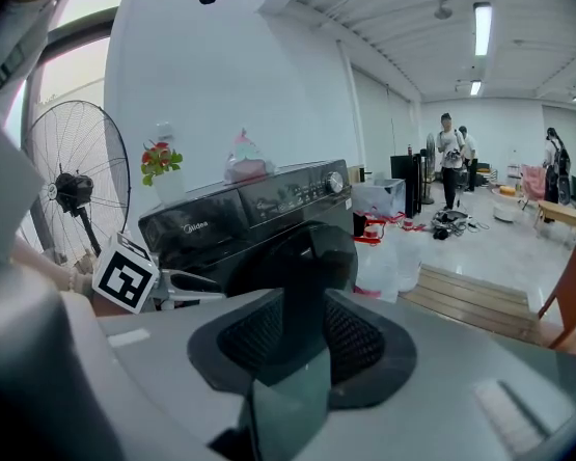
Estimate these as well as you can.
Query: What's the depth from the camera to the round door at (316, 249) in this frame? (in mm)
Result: 410 millimeters.
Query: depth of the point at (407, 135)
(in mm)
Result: 2945 millimeters.
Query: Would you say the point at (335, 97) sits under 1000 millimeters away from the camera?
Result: Nope.
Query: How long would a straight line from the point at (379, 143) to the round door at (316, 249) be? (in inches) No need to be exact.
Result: 112 inches.
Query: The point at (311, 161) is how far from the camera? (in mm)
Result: 1345 millimeters.
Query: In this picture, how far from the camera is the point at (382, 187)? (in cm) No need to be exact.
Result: 131 centimeters.
